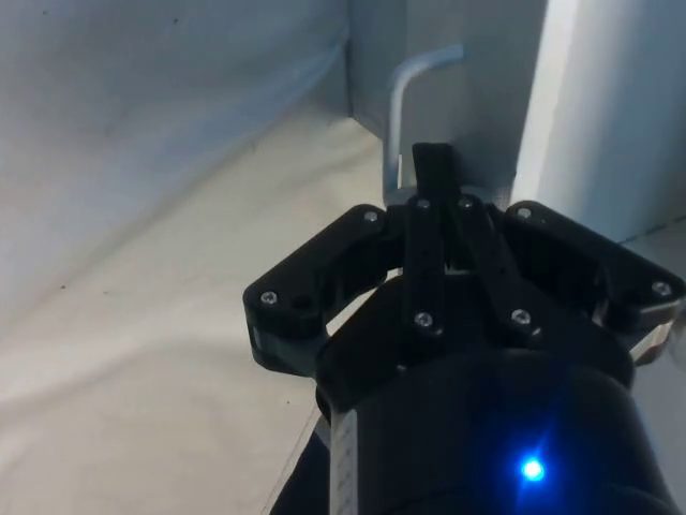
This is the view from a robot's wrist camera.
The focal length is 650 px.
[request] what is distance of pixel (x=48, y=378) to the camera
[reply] roughly 543 mm
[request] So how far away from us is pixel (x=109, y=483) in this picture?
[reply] roughly 664 mm
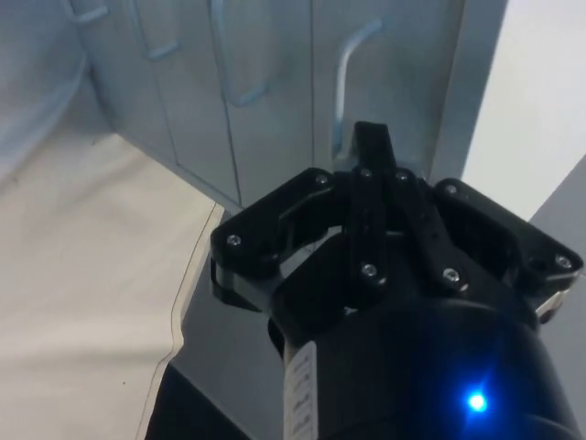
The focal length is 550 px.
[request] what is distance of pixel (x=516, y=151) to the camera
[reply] roughly 289 mm
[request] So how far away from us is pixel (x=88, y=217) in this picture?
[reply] roughly 552 mm
